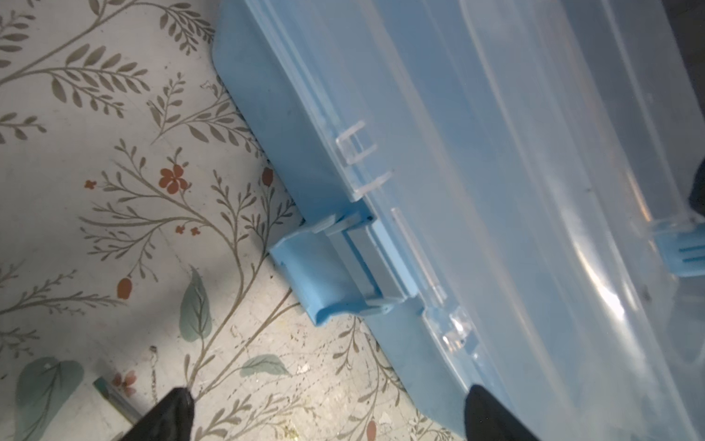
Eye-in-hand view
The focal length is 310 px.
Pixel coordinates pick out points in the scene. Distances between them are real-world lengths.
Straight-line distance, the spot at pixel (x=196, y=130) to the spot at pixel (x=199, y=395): 4.8 in.
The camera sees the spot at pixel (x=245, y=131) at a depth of 6.7 in.
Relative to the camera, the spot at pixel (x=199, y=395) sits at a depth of 5.6 in.
